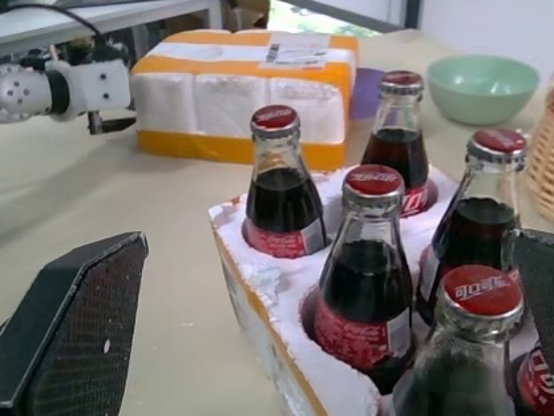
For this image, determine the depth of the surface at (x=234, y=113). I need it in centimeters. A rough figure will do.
57 cm
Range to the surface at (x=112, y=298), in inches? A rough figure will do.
3 in
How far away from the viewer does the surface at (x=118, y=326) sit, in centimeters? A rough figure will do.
8 cm
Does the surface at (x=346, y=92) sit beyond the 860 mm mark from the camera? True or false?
false
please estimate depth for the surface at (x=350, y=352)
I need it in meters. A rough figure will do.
0.27 m
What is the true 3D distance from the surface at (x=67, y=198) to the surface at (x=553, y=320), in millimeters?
548 mm
